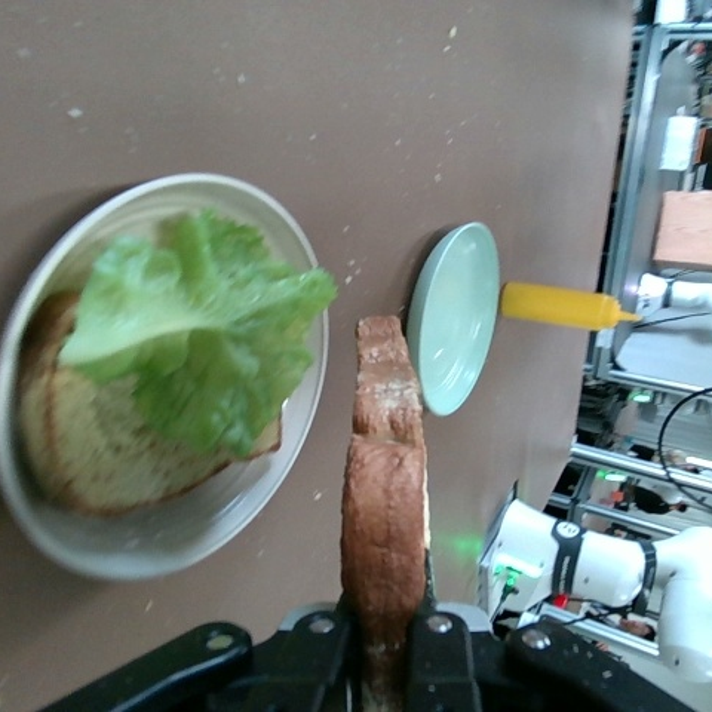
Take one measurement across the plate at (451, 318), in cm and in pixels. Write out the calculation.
True size ≈ 19.3 cm
Edges: (433, 412), (471, 223)
Size in the image = sqrt((471 - 433)^2 + (412 - 223)^2) = 193 px
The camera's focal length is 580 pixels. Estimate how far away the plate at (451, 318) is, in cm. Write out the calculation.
Depth = focal length * true size / size in the image = 580 * 19.3 / 193 = 58.0 cm
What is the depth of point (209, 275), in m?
0.27
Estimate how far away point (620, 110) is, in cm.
130.9
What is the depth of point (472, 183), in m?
0.61
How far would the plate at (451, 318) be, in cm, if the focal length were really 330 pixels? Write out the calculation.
Depth = focal length * true size / size in the image = 330 * 19.3 / 193 = 33.0 cm
